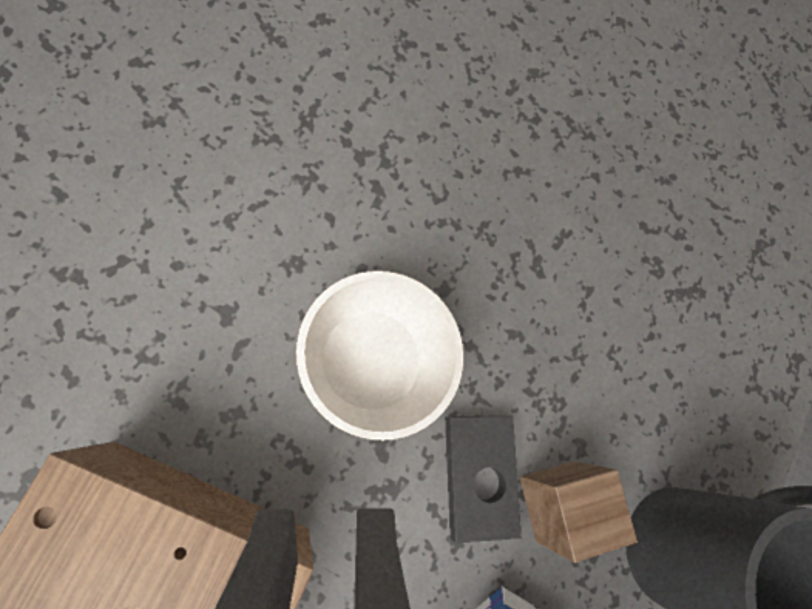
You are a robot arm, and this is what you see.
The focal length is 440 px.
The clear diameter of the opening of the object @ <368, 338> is 7.2 centimeters.
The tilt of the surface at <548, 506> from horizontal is 90°.
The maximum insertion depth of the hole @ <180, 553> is 0.6 centimeters.
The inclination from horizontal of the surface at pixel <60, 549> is 0°.
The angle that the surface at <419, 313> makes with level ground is 69°.
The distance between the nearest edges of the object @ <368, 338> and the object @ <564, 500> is 6.4 centimeters.
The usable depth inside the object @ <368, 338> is 2.9 centimeters.
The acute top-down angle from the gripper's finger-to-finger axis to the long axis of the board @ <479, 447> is 90°.
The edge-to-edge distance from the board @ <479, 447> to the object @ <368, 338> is 1.7 centimeters.
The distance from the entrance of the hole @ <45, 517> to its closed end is 0.3 centimeters.
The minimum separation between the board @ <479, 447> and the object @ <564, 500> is 0.5 centimeters.
